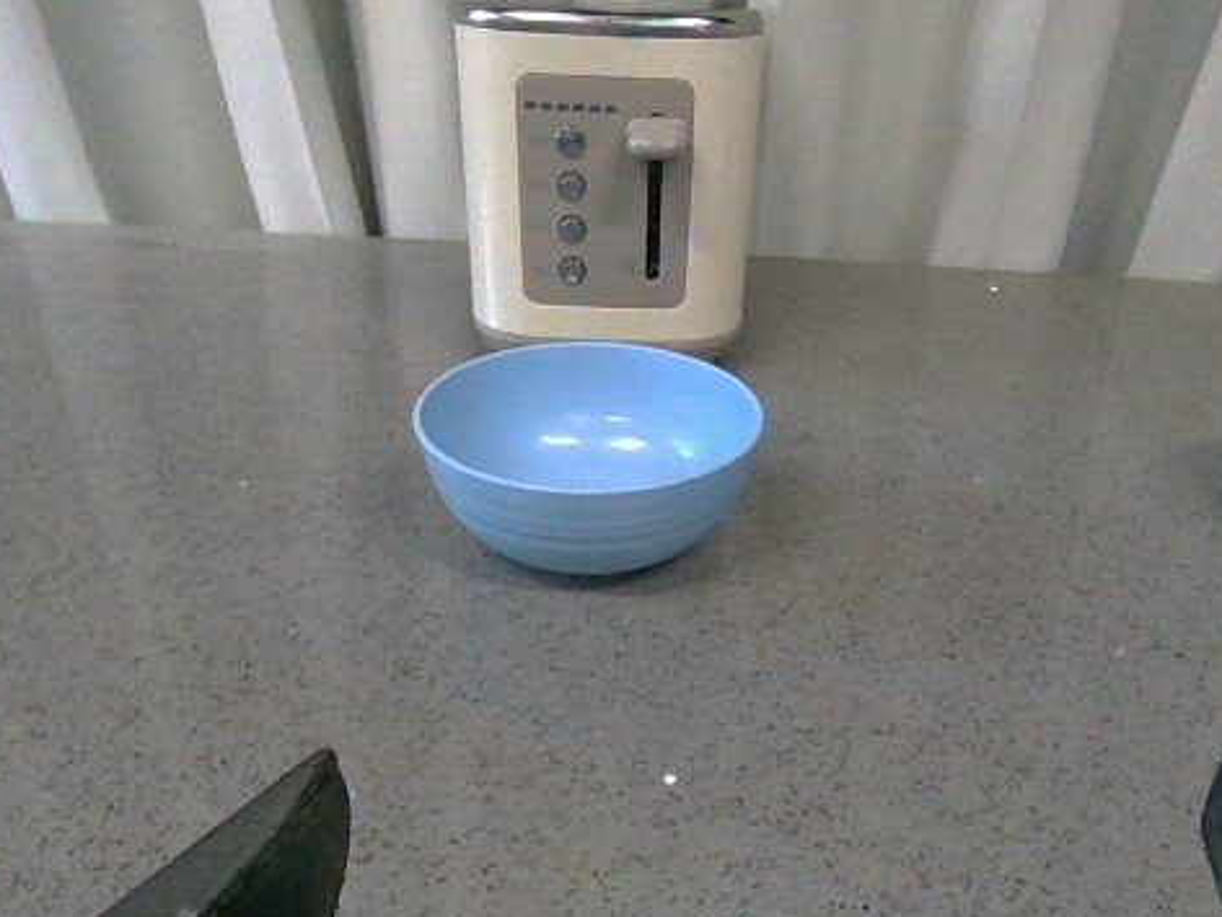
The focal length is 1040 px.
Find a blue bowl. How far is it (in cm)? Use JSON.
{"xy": [583, 454], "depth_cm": 47.4}
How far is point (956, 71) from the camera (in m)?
0.743
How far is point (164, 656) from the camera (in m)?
0.362
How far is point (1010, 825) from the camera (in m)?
0.310
